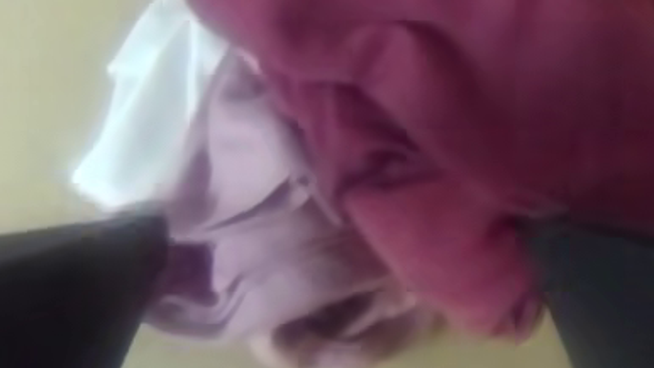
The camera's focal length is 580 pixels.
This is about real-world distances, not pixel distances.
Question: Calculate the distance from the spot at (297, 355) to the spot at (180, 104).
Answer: 0.119 metres

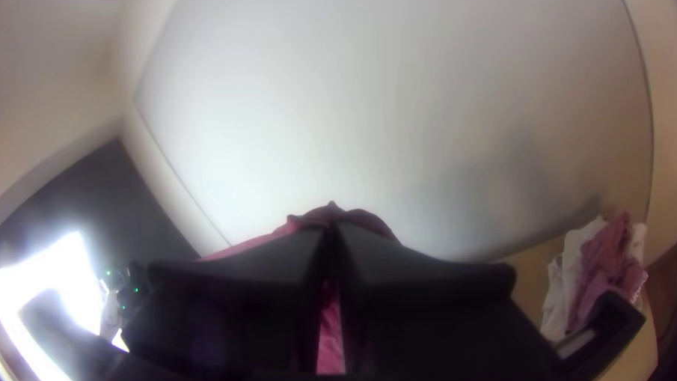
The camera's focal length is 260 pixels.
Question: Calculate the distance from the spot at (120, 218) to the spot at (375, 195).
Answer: 1.664 metres

